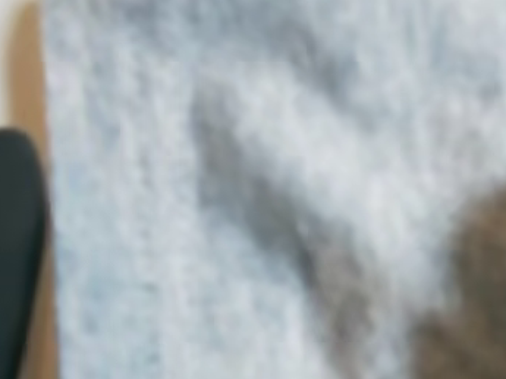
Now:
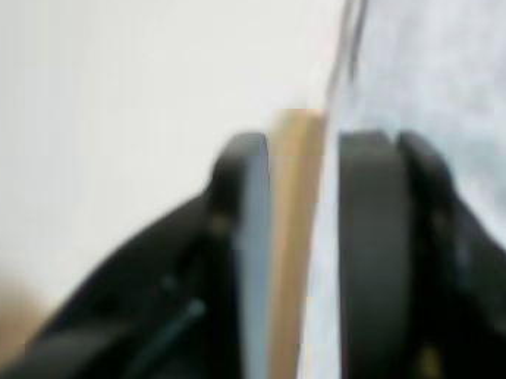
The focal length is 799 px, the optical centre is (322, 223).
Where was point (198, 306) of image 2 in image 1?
on the gripper
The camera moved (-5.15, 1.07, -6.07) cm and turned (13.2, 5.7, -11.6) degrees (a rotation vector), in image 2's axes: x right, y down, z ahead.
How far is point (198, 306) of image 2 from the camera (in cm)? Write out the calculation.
Match in image 1: it moves with the camera, so can't triangulate
Depth ≈ 8.8 cm
